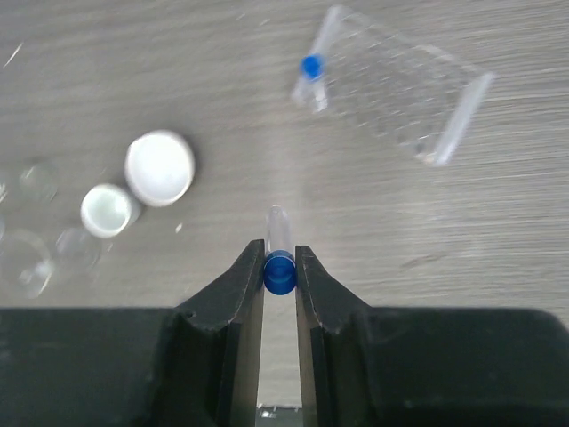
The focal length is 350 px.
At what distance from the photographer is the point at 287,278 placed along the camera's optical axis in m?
0.129

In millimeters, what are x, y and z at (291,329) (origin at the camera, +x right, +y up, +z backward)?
(5, -114, -340)

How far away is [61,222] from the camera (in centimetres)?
36.1

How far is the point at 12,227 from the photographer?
370mm

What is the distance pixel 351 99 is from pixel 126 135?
0.712ft

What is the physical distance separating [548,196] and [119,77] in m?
0.402

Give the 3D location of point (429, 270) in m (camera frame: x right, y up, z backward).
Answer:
(0.130, -0.052, -0.314)

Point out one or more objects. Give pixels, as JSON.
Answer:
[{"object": "clear blue-capped tube", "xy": [279, 267]}, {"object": "clear plastic tube rack", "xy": [404, 89]}]

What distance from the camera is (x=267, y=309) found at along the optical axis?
0.341 meters

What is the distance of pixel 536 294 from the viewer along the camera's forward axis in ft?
0.995

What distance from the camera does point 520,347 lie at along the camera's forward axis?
3.2cm

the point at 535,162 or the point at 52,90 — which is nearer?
the point at 535,162

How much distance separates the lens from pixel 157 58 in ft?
1.063

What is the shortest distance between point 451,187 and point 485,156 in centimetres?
3.8

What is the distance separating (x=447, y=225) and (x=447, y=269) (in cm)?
4.0

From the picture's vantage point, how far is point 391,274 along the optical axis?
0.319 m

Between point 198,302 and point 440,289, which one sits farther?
point 440,289
